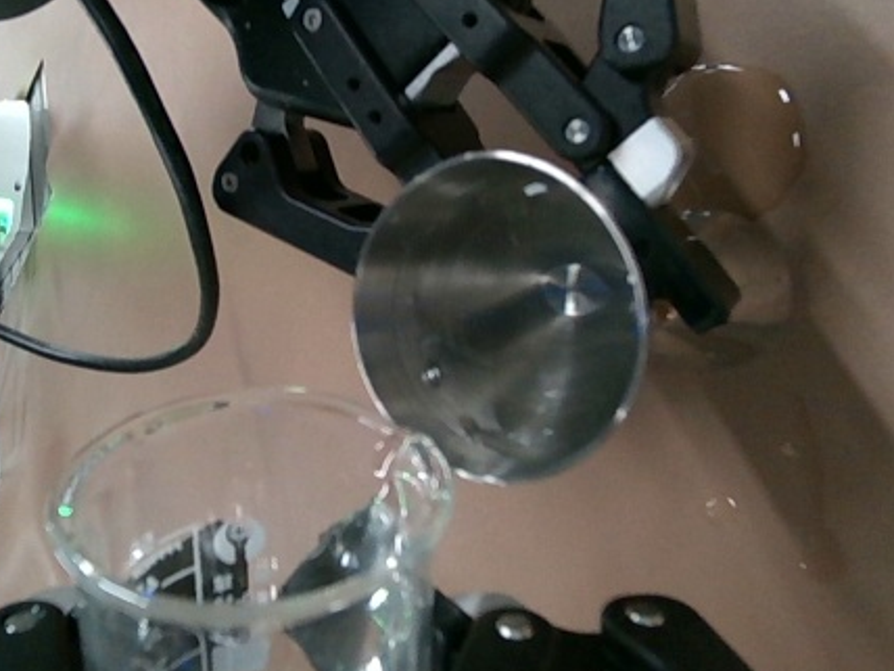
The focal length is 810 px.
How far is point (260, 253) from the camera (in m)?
0.442
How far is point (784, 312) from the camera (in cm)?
20.9
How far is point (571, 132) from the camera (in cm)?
15.8
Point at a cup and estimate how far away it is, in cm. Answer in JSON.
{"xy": [247, 538], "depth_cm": 14.2}
